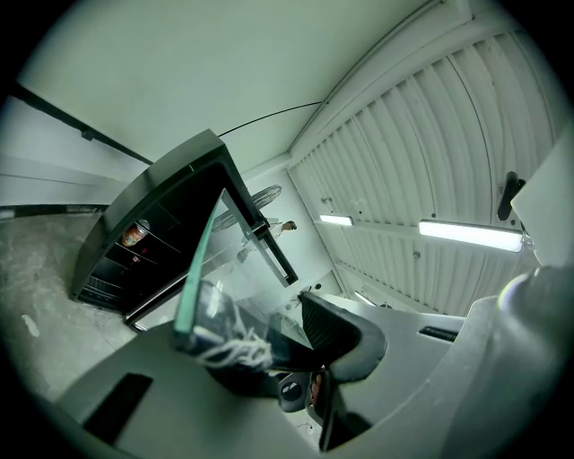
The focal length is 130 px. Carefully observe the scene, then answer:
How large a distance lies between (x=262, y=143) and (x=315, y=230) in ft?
9.852

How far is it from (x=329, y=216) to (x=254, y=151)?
1984 mm

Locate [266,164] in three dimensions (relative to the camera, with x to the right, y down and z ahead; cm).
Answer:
(-44.0, -135.6, 268.6)

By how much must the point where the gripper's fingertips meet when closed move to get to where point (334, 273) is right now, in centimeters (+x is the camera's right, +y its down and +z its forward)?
(169.4, 158.3, 449.0)

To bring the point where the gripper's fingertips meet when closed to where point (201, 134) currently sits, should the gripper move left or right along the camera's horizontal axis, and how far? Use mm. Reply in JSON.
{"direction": "left", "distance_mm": 355}

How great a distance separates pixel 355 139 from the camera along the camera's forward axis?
1.638m

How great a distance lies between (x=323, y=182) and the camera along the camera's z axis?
2992 millimetres

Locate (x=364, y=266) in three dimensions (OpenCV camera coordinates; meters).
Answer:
(2.088, 1.040, 3.328)

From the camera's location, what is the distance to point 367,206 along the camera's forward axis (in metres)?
2.221

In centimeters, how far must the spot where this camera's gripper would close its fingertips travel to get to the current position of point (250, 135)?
182.1

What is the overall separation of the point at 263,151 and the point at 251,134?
699 millimetres

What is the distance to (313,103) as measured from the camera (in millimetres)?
1278

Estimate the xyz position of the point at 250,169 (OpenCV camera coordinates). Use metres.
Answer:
(-0.762, -1.213, 2.614)

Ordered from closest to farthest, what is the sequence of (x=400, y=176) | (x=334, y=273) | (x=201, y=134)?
(x=201, y=134) → (x=400, y=176) → (x=334, y=273)

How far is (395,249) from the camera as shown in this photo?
205.1 centimetres

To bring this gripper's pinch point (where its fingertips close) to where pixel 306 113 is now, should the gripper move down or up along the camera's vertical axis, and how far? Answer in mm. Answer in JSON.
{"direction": "up", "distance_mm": 1573}

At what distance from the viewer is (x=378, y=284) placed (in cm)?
298.5

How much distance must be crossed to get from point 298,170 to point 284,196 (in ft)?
2.669

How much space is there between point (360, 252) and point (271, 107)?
3.433m

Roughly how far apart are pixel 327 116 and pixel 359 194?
55.33 inches

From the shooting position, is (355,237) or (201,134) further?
(355,237)

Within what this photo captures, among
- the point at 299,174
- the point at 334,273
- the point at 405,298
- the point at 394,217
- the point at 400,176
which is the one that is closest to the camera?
the point at 400,176

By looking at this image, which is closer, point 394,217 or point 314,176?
point 394,217

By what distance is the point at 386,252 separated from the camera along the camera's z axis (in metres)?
2.329

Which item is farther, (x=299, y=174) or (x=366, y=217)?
(x=299, y=174)

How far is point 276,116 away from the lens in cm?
128.2

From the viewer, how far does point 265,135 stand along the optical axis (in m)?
1.610
